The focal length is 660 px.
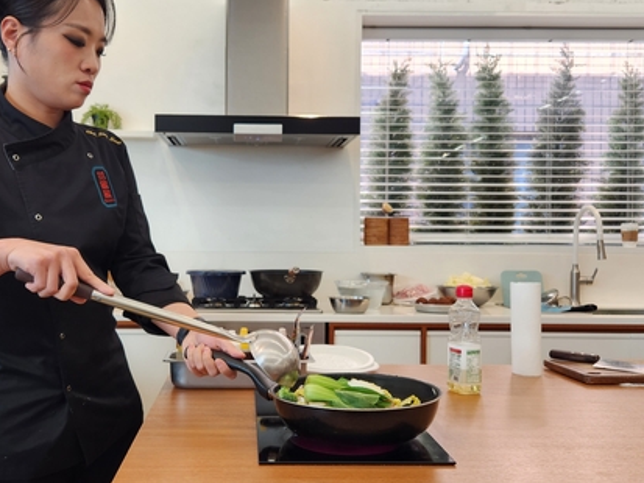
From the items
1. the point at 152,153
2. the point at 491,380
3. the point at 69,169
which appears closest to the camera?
the point at 69,169

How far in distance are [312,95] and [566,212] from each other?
1766 mm

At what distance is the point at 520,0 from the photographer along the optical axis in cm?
401

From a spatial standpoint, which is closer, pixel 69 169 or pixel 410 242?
pixel 69 169

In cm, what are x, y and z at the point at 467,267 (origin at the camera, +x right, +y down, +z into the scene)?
(84, 15, 397)

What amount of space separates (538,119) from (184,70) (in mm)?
2204

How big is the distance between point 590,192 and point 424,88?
4.04ft

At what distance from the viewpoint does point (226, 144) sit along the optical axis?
12.4 feet

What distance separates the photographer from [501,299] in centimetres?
391

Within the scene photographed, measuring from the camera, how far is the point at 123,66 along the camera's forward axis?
375 centimetres

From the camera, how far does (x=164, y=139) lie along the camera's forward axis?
3.61 metres

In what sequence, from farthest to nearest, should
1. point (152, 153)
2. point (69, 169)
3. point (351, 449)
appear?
point (152, 153), point (69, 169), point (351, 449)

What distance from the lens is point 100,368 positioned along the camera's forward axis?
1.37 m

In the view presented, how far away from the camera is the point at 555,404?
1572 mm

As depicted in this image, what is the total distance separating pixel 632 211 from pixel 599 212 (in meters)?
0.43

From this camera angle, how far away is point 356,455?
116 cm

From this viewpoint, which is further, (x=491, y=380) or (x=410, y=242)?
(x=410, y=242)

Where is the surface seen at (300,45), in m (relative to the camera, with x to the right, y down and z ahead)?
(-0.13, -1.14, 3.87)

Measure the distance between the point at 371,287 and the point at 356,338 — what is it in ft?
1.23

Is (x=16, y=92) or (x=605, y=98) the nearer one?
(x=16, y=92)

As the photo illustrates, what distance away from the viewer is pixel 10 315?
4.12 feet

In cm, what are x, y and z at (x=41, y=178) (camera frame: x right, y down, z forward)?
(-58, -13, 134)

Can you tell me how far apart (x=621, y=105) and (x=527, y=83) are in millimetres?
610
